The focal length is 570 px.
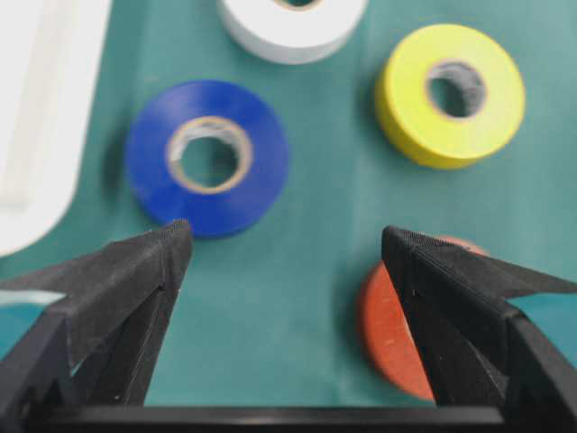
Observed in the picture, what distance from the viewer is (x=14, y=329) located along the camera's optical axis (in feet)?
0.298

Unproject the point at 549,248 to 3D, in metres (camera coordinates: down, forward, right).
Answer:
(0.019, 0.303, 0.143)

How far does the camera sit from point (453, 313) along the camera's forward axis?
12.0 cm

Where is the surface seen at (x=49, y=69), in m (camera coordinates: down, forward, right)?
(-0.069, 0.276, -0.111)

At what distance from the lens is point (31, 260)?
257 mm

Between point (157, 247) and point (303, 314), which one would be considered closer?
point (157, 247)

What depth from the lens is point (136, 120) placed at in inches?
10.32

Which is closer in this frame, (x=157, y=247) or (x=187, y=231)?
(x=157, y=247)

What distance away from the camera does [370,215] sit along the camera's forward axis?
0.291m

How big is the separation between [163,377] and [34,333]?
0.575ft

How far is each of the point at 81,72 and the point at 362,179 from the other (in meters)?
0.143

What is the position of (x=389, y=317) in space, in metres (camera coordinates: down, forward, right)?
(0.048, 0.259, 0.050)

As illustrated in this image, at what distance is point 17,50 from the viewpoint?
0.905 ft

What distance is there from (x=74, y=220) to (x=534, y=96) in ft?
0.837

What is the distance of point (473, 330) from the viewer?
0.367 ft

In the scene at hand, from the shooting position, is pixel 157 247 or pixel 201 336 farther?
pixel 201 336

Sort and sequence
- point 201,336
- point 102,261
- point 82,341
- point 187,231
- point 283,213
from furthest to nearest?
1. point 283,213
2. point 201,336
3. point 187,231
4. point 102,261
5. point 82,341

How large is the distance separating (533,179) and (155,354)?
0.810 feet

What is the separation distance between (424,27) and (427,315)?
8.05 inches

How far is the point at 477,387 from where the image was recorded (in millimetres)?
120

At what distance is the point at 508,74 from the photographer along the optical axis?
0.992 feet

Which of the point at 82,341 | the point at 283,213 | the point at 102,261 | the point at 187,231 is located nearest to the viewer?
the point at 82,341

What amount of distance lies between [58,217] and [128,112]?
2.91 inches
